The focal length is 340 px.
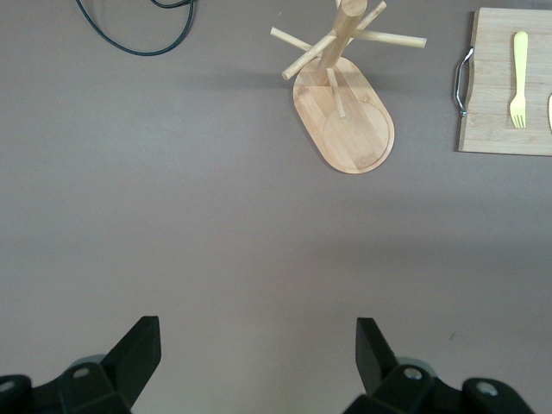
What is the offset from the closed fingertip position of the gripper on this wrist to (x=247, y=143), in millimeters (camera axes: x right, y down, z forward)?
(-47, -185, 446)

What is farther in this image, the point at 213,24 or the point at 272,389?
the point at 272,389

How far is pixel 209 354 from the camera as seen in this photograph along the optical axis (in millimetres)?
666

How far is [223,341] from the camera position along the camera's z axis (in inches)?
26.09

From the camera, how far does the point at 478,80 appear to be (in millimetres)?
575

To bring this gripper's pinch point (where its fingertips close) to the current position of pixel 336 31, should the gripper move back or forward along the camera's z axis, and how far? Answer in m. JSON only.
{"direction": "forward", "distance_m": 0.184}

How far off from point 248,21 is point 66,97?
356 millimetres

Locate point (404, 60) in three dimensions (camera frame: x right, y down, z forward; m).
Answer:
(0.223, -0.265, 0.588)

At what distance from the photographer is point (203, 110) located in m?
0.60

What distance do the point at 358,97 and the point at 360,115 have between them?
0.099 ft

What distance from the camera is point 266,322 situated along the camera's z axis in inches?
25.83

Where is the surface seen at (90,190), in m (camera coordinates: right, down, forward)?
(-0.353, -0.039, 0.624)

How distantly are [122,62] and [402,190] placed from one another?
0.56m

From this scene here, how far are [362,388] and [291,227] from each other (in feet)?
1.19

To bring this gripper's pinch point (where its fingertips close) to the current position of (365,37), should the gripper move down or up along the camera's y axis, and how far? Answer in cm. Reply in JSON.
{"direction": "up", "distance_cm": 25.0}

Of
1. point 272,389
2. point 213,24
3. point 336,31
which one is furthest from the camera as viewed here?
point 272,389

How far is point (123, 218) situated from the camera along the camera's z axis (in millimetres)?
631

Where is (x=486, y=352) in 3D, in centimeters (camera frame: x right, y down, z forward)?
(41.5, 28.2, 66.0)

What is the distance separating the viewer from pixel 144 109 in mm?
604

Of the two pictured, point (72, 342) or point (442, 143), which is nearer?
point (442, 143)

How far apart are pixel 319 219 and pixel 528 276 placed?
1.376ft

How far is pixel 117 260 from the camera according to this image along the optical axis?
64.2 cm

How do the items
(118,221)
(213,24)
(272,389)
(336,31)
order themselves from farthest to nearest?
(272,389), (118,221), (213,24), (336,31)

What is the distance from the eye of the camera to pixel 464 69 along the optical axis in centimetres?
58.5

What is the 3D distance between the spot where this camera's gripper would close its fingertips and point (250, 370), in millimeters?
571

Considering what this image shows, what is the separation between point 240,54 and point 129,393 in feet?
1.90

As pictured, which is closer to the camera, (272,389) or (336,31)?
(336,31)
